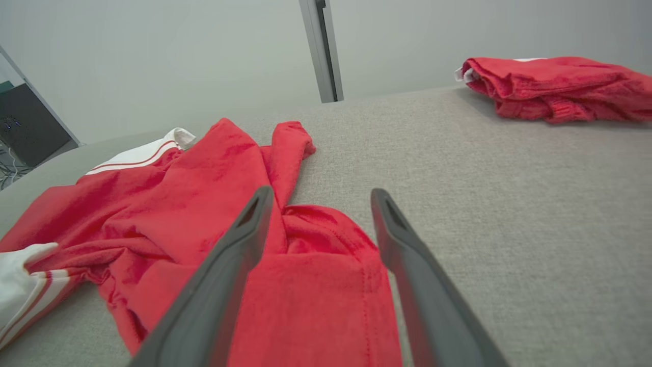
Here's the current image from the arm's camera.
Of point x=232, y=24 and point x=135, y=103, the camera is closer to point x=232, y=24.
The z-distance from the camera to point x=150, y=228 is 18 centimeters.
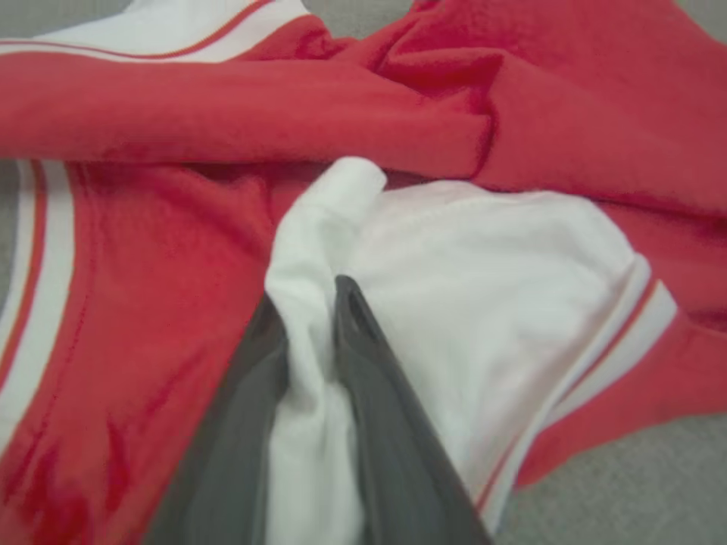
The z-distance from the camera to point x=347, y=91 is 12 centimeters.
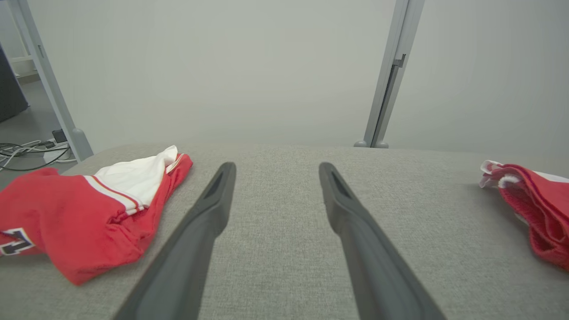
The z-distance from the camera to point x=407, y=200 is 26 centimeters.
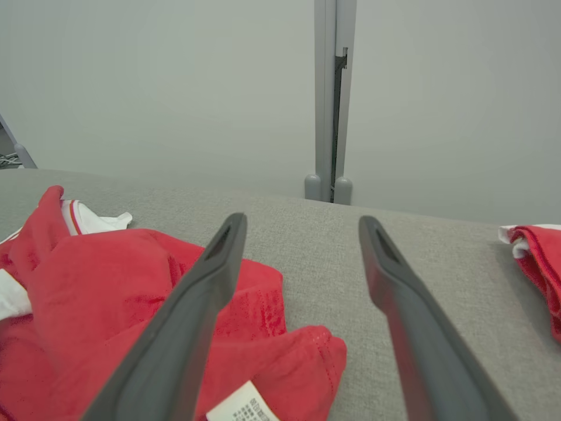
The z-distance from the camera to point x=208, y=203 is 37 centimeters.
